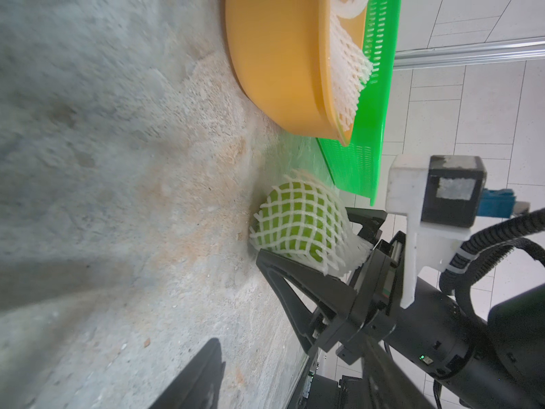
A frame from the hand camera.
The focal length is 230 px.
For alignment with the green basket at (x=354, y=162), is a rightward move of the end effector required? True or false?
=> True.
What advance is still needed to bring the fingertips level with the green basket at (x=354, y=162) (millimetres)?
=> Close to 301 millimetres.
